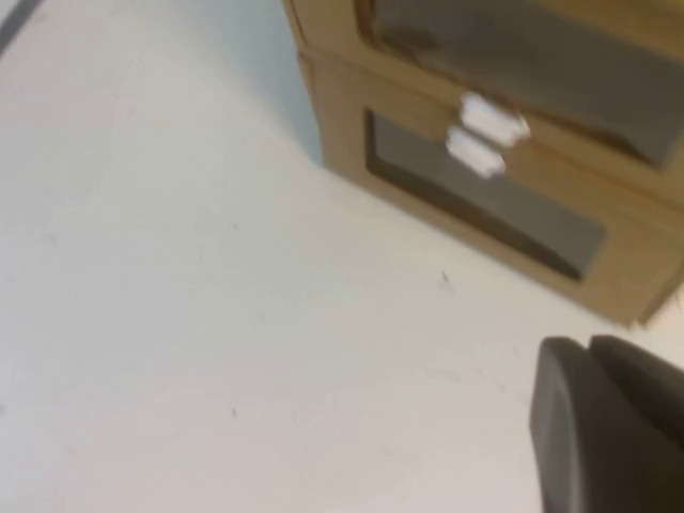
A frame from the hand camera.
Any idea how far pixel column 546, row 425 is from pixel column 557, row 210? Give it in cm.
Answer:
Around 32.7 centimeters
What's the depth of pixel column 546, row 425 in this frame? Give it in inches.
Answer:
Around 4.2 inches
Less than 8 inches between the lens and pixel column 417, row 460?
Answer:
No
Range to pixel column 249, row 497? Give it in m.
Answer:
Around 0.469 meters
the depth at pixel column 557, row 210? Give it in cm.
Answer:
Around 41.0 centimeters
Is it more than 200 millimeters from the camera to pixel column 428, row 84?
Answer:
Yes
